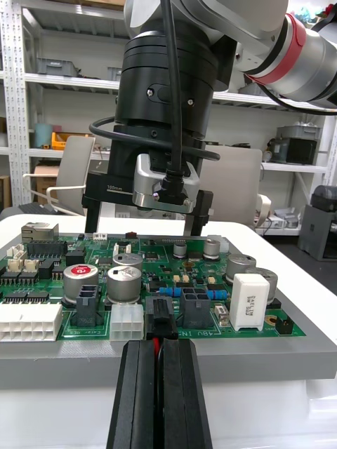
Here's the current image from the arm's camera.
The physical width of the white relay comes out to 18 mm.
The longest visible dimension of the white relay is 26 mm.
Along the camera's viewing axis, the white relay is 130 mm out.
The estimated depth of the board from the camera is 170 mm.
As the crow flies, the board @ (42, 270) to the black plug @ (160, 320) is 96 mm.
